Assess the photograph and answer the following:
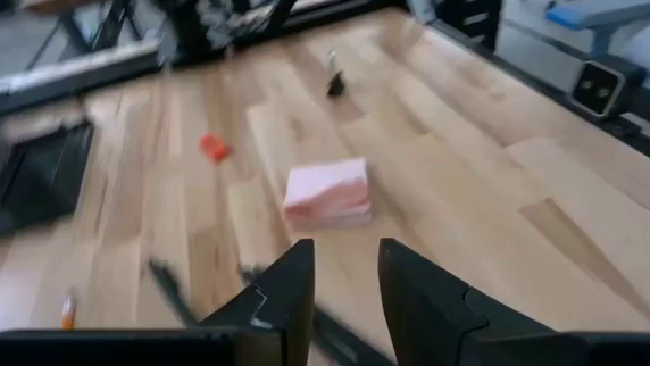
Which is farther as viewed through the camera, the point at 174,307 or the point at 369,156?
the point at 369,156

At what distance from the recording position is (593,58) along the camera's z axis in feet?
1.20

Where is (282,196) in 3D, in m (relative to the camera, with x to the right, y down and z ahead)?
(-0.041, 0.013, 0.357)

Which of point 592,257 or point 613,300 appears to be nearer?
point 613,300

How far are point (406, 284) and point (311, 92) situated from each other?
0.44 meters

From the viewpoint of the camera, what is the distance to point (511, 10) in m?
2.56

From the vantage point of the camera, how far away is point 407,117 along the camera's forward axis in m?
0.42

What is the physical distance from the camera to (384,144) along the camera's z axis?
38.9cm

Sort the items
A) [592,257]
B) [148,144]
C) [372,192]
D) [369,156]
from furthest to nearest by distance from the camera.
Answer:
1. [148,144]
2. [369,156]
3. [372,192]
4. [592,257]

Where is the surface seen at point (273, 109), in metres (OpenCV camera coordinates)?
(-0.067, -0.094, 0.475)

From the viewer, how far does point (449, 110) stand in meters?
0.42

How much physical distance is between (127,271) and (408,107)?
13.30 inches

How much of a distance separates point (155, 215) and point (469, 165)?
310mm

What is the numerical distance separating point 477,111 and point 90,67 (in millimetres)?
639

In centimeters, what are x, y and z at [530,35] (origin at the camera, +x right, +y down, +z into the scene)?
(124.1, -89.0, 225.5)

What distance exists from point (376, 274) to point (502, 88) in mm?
291

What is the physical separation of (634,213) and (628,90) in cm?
13.9

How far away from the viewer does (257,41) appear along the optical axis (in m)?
0.64

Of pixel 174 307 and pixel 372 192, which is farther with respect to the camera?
pixel 372 192

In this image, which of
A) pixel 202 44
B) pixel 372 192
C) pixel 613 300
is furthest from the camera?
pixel 202 44

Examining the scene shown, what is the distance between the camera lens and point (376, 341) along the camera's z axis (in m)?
0.24

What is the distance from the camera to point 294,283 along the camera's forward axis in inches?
2.94

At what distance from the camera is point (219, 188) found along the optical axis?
379mm
